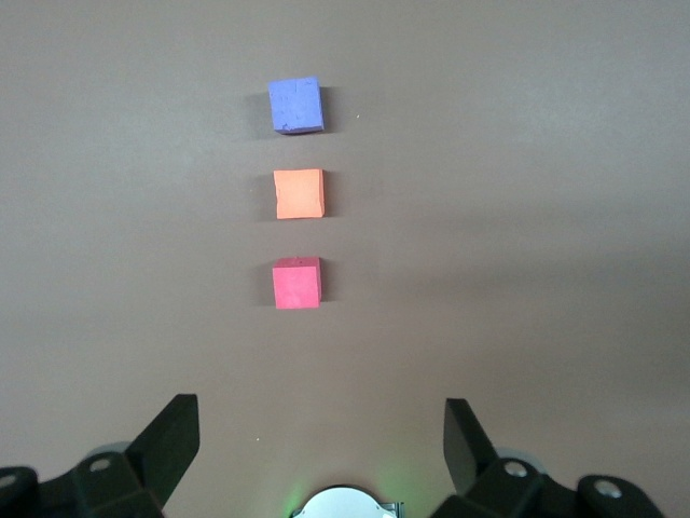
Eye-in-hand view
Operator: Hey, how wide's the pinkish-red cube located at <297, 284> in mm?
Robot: 65 millimeters or so.
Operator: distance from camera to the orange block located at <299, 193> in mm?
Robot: About 541 millimeters.
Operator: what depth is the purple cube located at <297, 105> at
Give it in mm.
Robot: It's roughly 515 millimeters from the lens.
